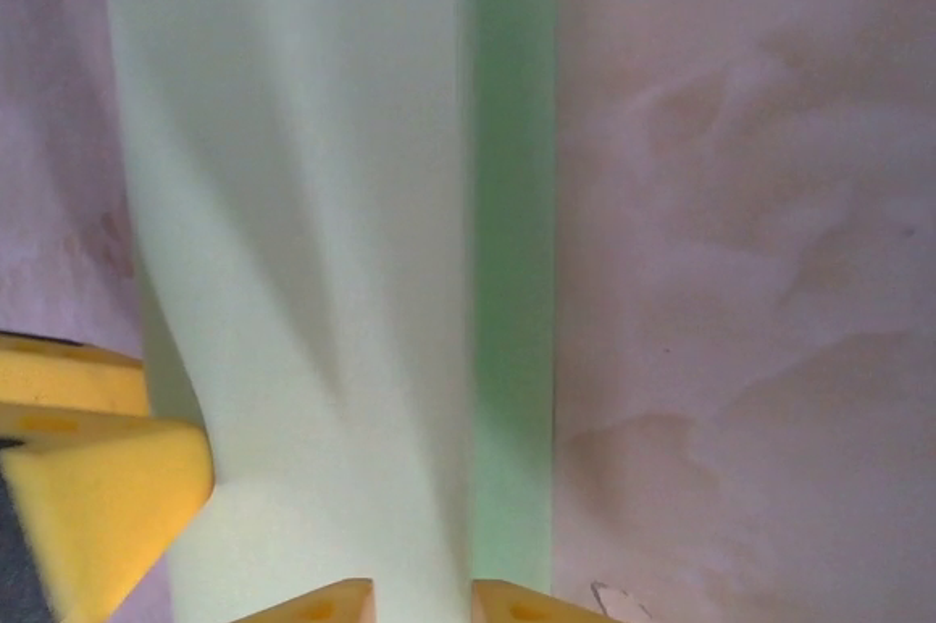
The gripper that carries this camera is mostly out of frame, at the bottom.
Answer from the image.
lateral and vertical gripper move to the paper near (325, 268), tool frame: Left by 0.6 inches / up by 1.6 inches
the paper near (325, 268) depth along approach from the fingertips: 1.4 inches
